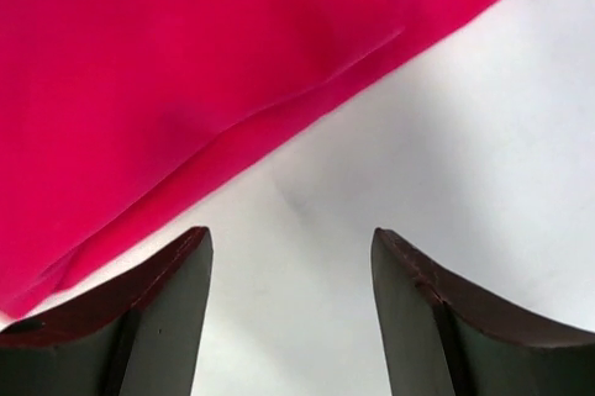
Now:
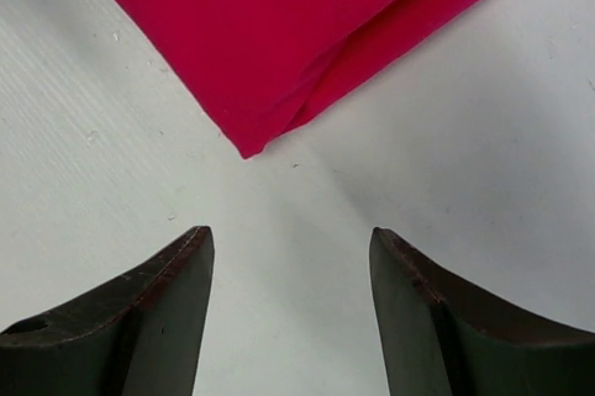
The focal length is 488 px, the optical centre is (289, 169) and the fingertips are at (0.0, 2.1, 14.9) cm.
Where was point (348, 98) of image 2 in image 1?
[114, 261]
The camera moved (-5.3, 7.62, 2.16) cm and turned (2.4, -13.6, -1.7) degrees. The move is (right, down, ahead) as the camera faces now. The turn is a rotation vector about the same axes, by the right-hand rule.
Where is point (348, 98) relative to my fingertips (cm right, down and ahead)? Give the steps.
In image 1: (114, 261)
Lens distortion: small
Without the rotation = (114, 261) rotated by (-2.4, 13.6, 1.7) degrees = (233, 273)
Shift in y = 273 − 98 = 175 px
Pixels from centre = 273 − 169 = 104 px
Depth = (focal length × move down − pixels from centre × move ahead) ÷ shift = (488 × 7.62 − 104 × 2.16) ÷ 175 = (3718.56 − 224.64) ÷ 175 = 3493.92 ÷ 175 = 20.0 cm
Right of the camera = (x − centre x) × depth ÷ focal length = (348 − 289) × 20.0 ÷ 488 = 2.4 cm
Down from the camera = (y − centre y) × depth ÷ focal length = (98 − 169) × 20.0 ÷ 488 = -2.9 cm
From the fingertips = (right, down, depth) − fingertips = (2.4, -2.9, 20.0) − (0.0, 2.1, 14.9) = (2.4, -5.0, 5.1) cm
Between the fingers? no
